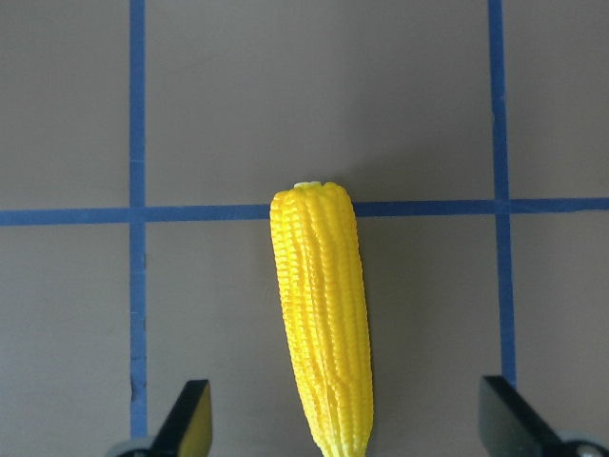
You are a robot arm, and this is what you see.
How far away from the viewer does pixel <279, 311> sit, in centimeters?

29.0 centimeters.

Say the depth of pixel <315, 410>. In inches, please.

9.9 inches.

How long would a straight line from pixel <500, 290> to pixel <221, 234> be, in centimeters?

19.0 centimeters.

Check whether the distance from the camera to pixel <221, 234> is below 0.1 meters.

Nope.

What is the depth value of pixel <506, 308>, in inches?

11.6 inches.

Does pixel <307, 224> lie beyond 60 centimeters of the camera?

Nope.

